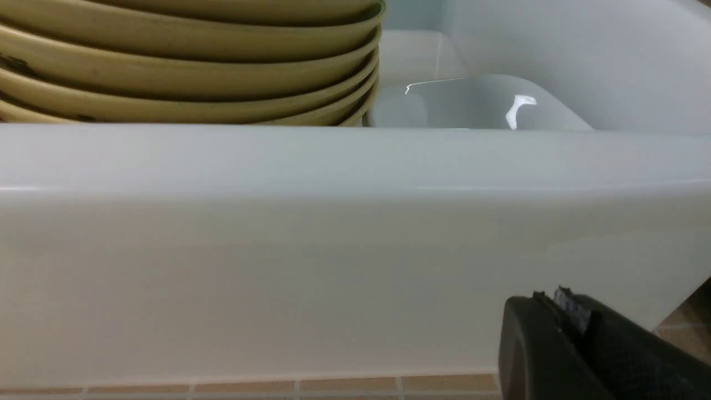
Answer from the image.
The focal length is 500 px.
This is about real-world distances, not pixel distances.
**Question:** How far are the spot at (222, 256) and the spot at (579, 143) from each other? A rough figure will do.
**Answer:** They're about 4 inches apart.

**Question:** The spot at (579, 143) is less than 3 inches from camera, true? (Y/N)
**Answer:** N

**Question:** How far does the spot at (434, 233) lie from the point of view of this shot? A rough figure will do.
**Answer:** About 6 inches.

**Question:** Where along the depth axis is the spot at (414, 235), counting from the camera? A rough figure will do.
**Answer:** Approximately 6 inches.

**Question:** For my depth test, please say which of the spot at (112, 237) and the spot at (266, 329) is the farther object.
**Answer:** The spot at (266, 329) is the more distant one.

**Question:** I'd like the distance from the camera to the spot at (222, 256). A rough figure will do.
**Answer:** Approximately 6 inches.

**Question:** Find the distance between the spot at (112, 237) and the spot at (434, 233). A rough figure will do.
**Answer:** Estimated: 4 inches.

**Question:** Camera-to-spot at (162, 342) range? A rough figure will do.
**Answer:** I'd estimate 8 inches.

